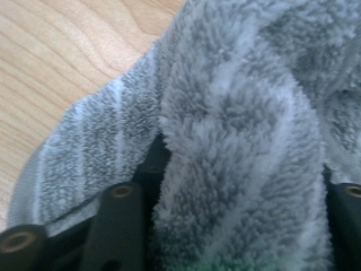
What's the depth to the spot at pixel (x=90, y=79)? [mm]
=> around 124 mm
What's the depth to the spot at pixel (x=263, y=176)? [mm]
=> around 61 mm
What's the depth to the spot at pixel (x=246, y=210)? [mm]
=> around 60 mm
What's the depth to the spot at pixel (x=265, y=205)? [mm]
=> around 60 mm
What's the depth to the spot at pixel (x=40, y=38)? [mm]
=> around 130 mm
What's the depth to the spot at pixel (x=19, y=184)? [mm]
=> around 113 mm
